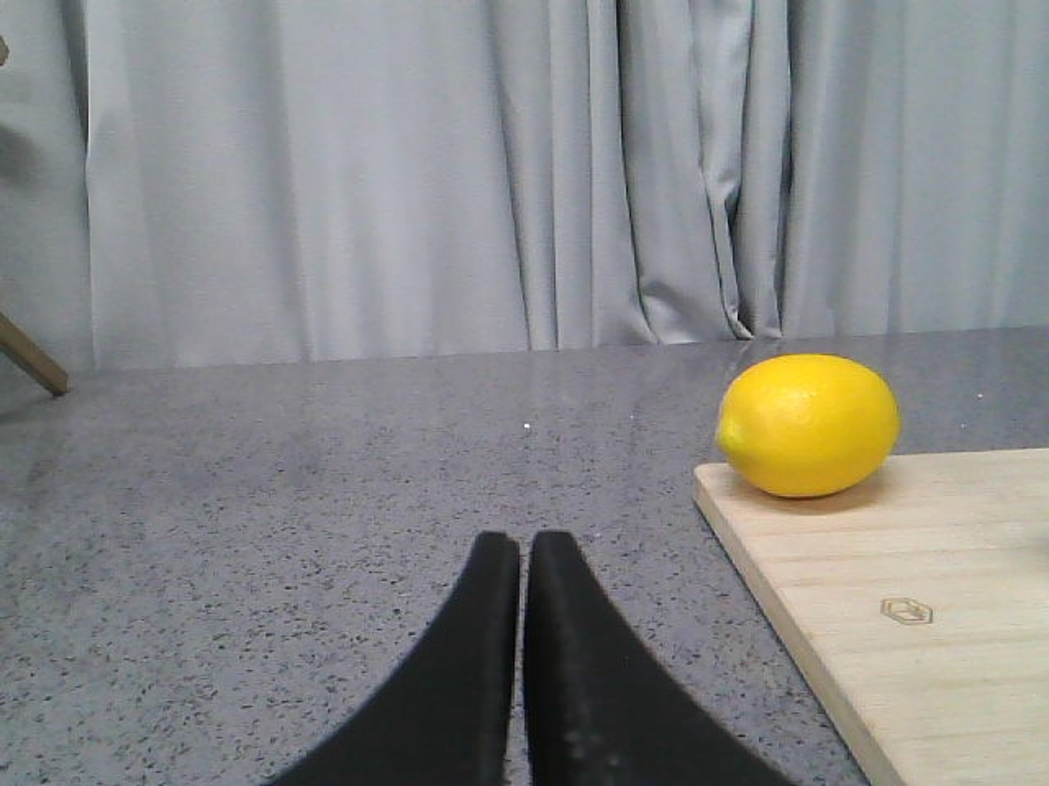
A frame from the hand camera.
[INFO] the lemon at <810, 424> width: 0.079 m
